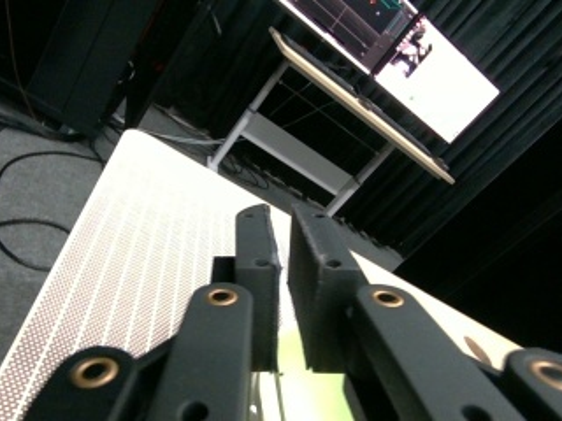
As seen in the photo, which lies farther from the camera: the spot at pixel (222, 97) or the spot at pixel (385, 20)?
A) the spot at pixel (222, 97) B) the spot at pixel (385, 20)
A
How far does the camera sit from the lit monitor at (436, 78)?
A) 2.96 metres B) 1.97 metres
B
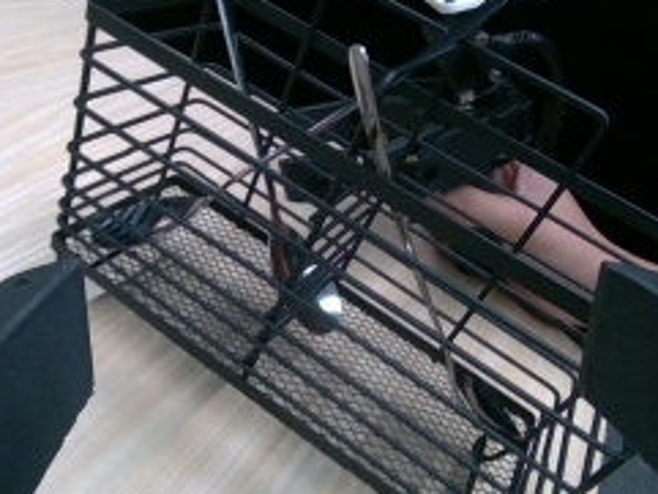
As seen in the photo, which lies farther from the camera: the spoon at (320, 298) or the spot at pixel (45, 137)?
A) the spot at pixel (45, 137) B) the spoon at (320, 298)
A
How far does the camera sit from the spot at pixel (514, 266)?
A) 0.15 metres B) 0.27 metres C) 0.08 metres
A
